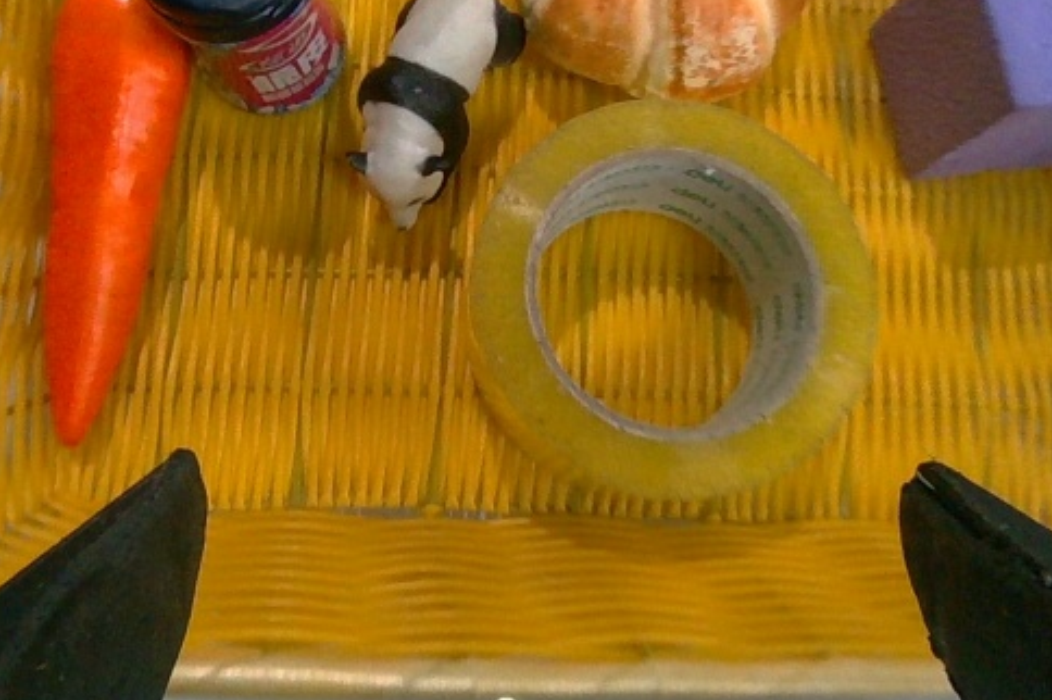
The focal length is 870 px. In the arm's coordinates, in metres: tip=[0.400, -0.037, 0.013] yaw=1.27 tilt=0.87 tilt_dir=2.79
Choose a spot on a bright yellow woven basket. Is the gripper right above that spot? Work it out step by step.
Bright yellow woven basket: at (316, 405)
Spot straight below the gripper: (454, 558)
Offset right in the picture ≈ -0.041 m
Offset up in the picture ≈ 0.045 m
Picture right, in the arm's axes = (cos(yaw), sin(yaw)) = (cos(1.27), sin(1.27)) = (0.296, 0.955)
Picture up, in the arm's axes = (-sin(yaw), cos(yaw)) = (-0.955, 0.296)
Move = offset right × picture right + offset up × picture up = -0.041 × (0.296, 0.955) + 0.045 × (-0.955, 0.296) = (-0.055, -0.026) m
Target = tip + move = (0.400, -0.037) + (-0.055, -0.026) = (0.345, -0.063) m
Distance to move = √((-0.055)² + (-0.026)²) = 0.061 m
Lined up (within 0.02 m)? 0.061 ≥ 0.02, so no
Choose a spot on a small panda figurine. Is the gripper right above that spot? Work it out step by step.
Small panda figurine: at (422, 98)
Spot straight below the gripper: (454, 558)
Offset right in the picture ≈ -0.013 m
Offset up in the picture ≈ 0.120 m
Picture right, in the arm's axes = (cos(yaw), sin(yaw)) = (cos(1.27), sin(1.27)) = (0.296, 0.955)
Picture up, in the arm's axes = (-sin(yaw), cos(yaw)) = (-0.955, 0.296)
Move = offset right × picture right + offset up × picture up = -0.013 × (0.296, 0.955) + 0.120 × (-0.955, 0.296) = (-0.118, 0.023) m
Target = tip + move = (0.400, -0.037) + (-0.118, 0.023) = (0.282, -0.014) m
Distance to move = √((-0.118)² + 0.023²) = 0.120 m
Lined up (within 0.02 m)? 0.120 ≥ 0.02, so no
